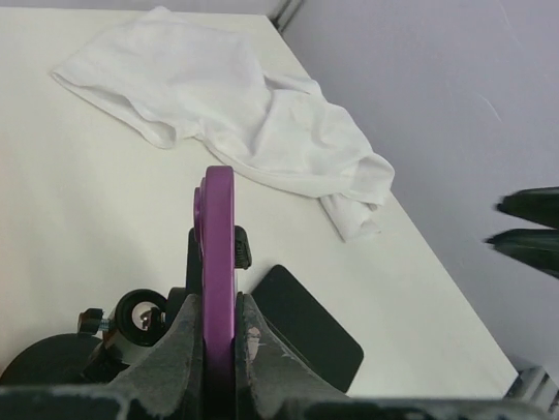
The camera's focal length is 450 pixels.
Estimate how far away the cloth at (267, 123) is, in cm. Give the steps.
Real size ~ 42.7 cm
Endpoints: (95, 38), (390, 184)
Size in pixels = sqrt((390 - 95)**2 + (184 - 38)**2) = 329 px
Distance from the camera = focal length * real size / size in pixels = 450 * 42.7 / 329 = 58.4 cm
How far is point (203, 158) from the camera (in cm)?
53.4
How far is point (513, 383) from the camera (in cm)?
62.8
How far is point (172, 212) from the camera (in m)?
0.477
